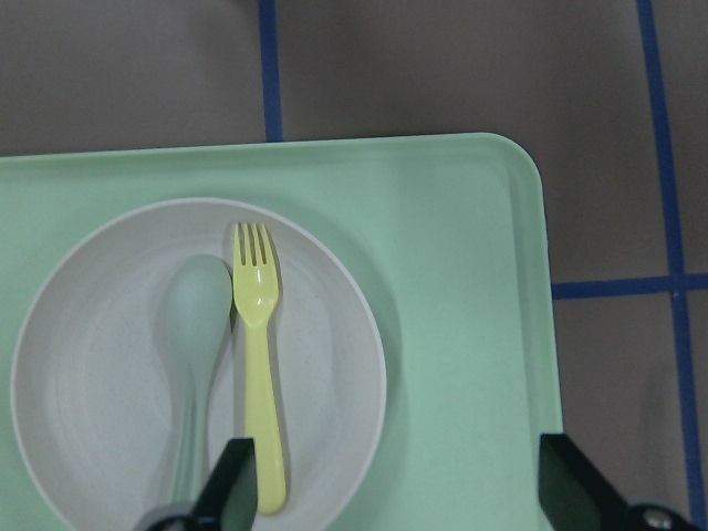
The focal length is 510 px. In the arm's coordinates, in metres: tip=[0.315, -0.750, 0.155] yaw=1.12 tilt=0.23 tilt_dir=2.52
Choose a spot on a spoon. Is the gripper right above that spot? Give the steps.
Spoon: at (194, 333)
Spot straight below the gripper: (372, 400)
Gap right in the image ≈ -0.097 m
Gap up in the image ≈ 0.039 m
Image right, in the arm's axes = (cos(yaw), sin(yaw)) = (cos(1.12), sin(1.12)) = (0.436, 0.900)
Image up, in the arm's axes = (-sin(yaw), cos(yaw)) = (-0.900, 0.436)
Move = gap right · image right + gap up · image up = -0.097 · (0.436, 0.900) + 0.039 · (-0.900, 0.436) = (-0.077, -0.070) m
New position = tip + move = (0.315, -0.750) + (-0.077, -0.070) = (0.238, -0.820) m
Distance to move = √((-0.077)² + (-0.070)²) = 0.104 m
Lined up (within 0.02 m)? 0.104 ≥ 0.02, so no
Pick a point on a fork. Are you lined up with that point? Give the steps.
Fork: at (262, 387)
Spot straight below the gripper: (372, 400)
Gap right in the image ≈ -0.061 m
Gap up in the image ≈ 0.007 m
Image right, in the arm's axes = (cos(yaw), sin(yaw)) = (cos(1.12), sin(1.12)) = (0.436, 0.900)
Image up, in the arm's axes = (-sin(yaw), cos(yaw)) = (-0.900, 0.436)
Move = gap right · image right + gap up · image up = -0.061 · (0.436, 0.900) + 0.007 · (-0.900, 0.436) = (-0.033, -0.052) m
New position = tip + move = (0.315, -0.750) + (-0.033, -0.052) = (0.282, -0.802) m
Distance to move = √((-0.033)² + (-0.052)²) = 0.062 m
Lined up (within 0.02 m)? 0.062 ≥ 0.02, so no
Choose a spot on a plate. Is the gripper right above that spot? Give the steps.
Plate: at (333, 366)
Spot straight below the gripper: (372, 400)
Gap right in the image ≈ -0.022 m
Gap up in the image ≈ 0.017 m
Image right, in the arm's axes = (cos(yaw), sin(yaw)) = (cos(1.12), sin(1.12)) = (0.436, 0.900)
Image up, in the arm's axes = (-sin(yaw), cos(yaw)) = (-0.900, 0.436)
Move = gap right · image right + gap up · image up = -0.022 · (0.436, 0.900) + 0.017 · (-0.900, 0.436) = (-0.025, -0.012) m
New position = tip + move = (0.315, -0.750) + (-0.025, -0.012) = (0.290, -0.762) m
Distance to move = √((-0.025)² + (-0.012)²) = 0.028 m
Lined up (within 0.02 m)? 0.028 ≥ 0.02, so no
